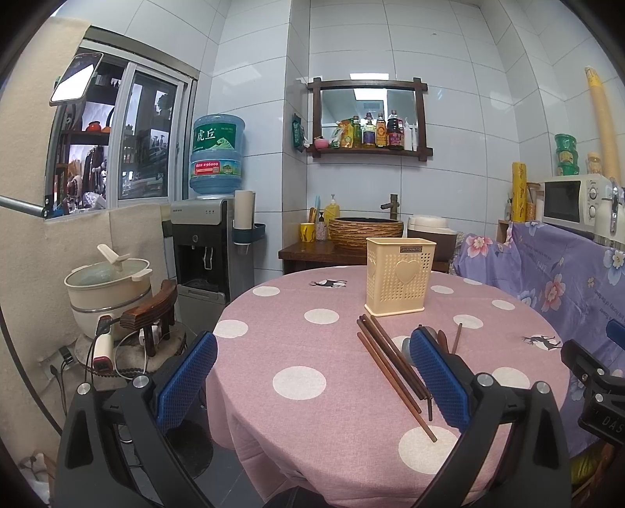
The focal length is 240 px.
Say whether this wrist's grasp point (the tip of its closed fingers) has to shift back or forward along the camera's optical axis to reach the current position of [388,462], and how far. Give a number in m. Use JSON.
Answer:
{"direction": "forward", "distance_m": 0.032}

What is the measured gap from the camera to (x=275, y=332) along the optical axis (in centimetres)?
42.0

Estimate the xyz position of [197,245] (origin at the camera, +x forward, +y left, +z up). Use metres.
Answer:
(0.997, 0.527, 0.074)

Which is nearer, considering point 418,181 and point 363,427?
point 363,427

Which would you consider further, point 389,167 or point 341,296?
point 389,167

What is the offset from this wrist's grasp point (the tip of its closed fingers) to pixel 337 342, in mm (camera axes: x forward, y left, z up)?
(258, -41, -101)

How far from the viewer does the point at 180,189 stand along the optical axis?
1.09m

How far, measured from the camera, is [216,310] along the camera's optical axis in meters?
1.03

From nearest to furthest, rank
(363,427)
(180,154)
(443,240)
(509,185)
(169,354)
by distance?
(363,427) → (169,354) → (443,240) → (180,154) → (509,185)

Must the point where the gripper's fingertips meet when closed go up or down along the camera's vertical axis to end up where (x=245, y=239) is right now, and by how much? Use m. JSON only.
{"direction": "up", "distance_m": 0.132}

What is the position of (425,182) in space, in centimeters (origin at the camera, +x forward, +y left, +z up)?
(129.9, -68.5, 48.8)

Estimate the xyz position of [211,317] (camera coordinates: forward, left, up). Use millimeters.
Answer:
(1054, 488, -261)

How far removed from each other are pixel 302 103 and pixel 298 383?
1504 millimetres

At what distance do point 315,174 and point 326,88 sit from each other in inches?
24.27

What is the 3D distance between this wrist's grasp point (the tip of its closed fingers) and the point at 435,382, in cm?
7.3

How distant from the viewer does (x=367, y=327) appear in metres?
0.43

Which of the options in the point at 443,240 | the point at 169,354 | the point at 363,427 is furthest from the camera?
the point at 443,240

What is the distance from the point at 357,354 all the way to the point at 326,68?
1.73 metres

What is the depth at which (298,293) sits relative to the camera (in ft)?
2.00

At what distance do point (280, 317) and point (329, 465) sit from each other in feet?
1.09

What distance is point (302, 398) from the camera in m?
0.26

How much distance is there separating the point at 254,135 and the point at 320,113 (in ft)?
1.73

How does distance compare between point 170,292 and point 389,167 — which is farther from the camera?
point 389,167

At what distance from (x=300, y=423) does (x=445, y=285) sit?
0.62 metres

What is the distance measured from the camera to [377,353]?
1.154 feet

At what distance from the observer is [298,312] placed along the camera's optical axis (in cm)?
50.5

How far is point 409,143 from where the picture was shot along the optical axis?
3.912 ft
